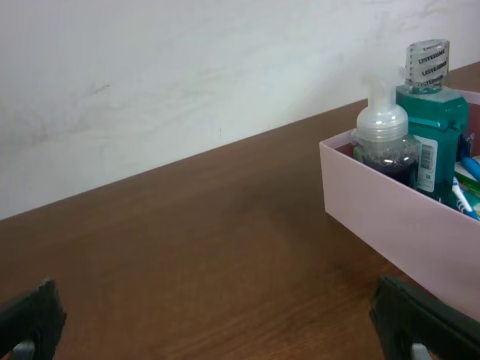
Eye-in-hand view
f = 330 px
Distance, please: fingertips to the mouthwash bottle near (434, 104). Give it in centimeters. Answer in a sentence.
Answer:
The gap between the jaw tips and the mouthwash bottle near (434, 104) is about 28 cm.
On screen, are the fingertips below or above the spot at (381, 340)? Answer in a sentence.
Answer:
In the 2D image, the fingertips are above the spot at (381, 340).
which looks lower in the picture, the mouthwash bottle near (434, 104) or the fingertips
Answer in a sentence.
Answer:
In the picture, the fingertips appear lower than the mouthwash bottle near (434, 104).
